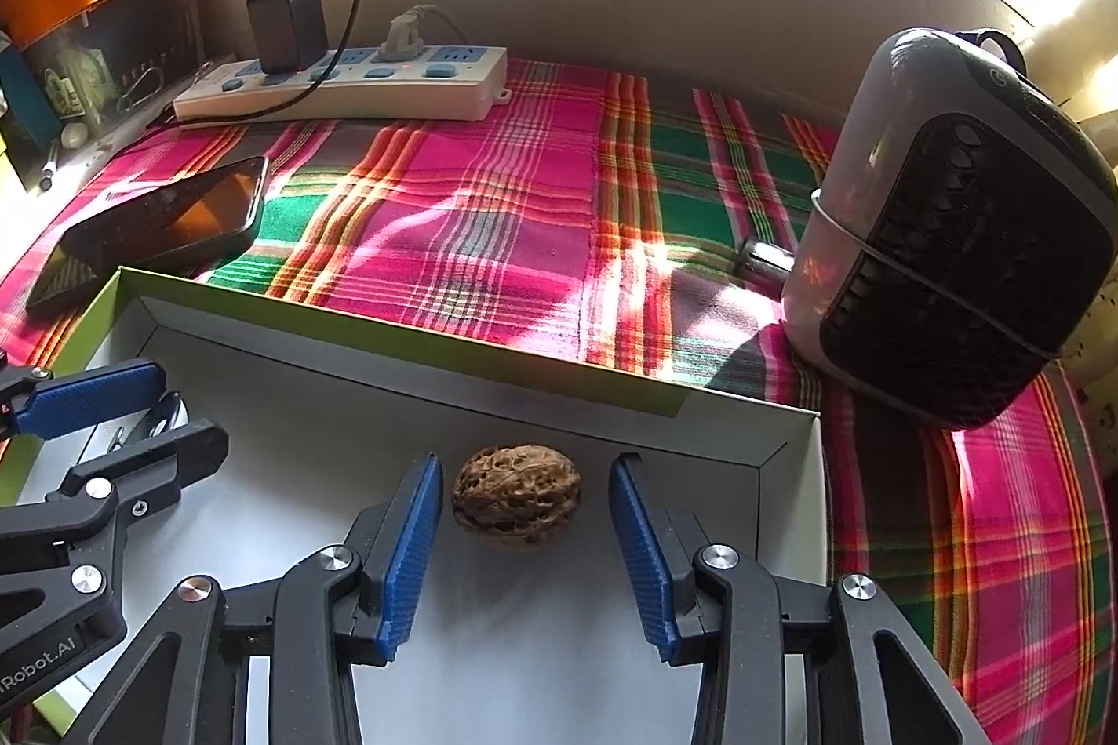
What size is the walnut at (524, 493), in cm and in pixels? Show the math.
True size ≈ 3.0 cm
Edges: (454, 482), (578, 503)
Size in pixels = √((578 - 454)² + (503 - 482)²) = 126 px
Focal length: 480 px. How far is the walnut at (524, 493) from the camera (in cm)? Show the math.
Depth = focal length · true size / size in pixels = 480 · 3.0 / 126 = 11.4 cm
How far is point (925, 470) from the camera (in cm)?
13.7
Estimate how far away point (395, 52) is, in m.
0.270
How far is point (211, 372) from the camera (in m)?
0.153
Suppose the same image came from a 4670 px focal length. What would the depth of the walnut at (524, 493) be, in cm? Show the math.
Depth = focal length · true size / size in pixels = 4670 · 3.0 / 126 = 111.2 cm
